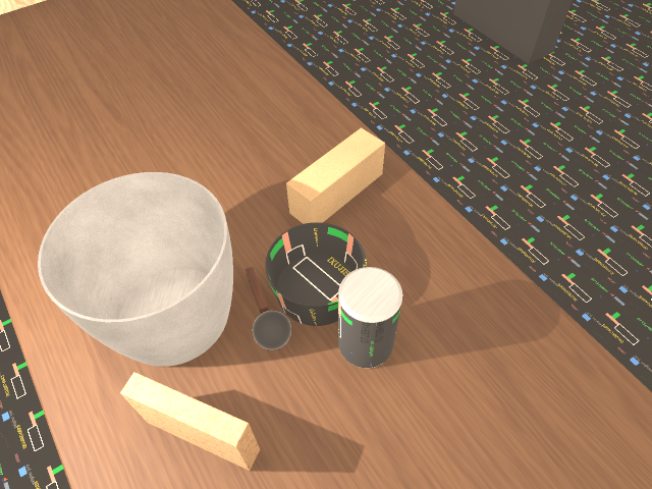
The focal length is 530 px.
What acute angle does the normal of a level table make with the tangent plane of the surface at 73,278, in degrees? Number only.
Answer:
7
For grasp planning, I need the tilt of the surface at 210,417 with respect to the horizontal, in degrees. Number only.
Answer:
0
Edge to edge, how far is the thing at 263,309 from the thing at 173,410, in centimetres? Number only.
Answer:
15
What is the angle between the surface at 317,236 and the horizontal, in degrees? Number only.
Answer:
84
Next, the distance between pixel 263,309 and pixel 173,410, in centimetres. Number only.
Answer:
18
